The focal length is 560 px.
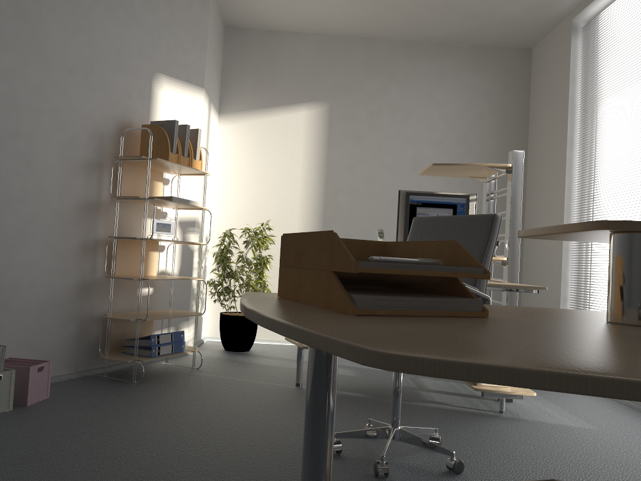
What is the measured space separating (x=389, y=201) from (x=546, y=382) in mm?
4967

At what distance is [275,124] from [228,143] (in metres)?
0.48

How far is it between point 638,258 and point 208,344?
4.47 meters

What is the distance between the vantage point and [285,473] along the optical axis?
6.82ft

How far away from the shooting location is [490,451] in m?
2.47

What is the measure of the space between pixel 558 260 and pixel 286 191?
2482 millimetres

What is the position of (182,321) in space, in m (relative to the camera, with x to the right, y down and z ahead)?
(-1.08, 0.64, 4.35)

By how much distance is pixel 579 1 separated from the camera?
14.6 ft

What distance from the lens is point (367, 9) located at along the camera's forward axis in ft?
15.7

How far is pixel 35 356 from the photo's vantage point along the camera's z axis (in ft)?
10.4

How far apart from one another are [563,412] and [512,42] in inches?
141

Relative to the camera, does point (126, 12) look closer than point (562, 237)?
No

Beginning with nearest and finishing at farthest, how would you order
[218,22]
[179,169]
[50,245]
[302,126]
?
1. [50,245]
2. [179,169]
3. [218,22]
4. [302,126]

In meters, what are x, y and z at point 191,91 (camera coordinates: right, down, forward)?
(-1.01, -1.17, 4.34)

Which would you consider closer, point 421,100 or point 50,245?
point 50,245

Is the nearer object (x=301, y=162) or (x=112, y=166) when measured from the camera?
(x=112, y=166)

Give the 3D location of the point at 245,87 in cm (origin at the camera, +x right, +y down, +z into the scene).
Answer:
(-72, -146, 531)

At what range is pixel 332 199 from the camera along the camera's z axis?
5.30 metres

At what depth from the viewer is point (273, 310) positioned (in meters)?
0.74

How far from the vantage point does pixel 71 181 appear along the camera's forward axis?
132 inches

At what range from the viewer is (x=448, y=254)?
91cm

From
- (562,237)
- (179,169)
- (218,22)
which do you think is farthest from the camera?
(218,22)

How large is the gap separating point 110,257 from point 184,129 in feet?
3.24
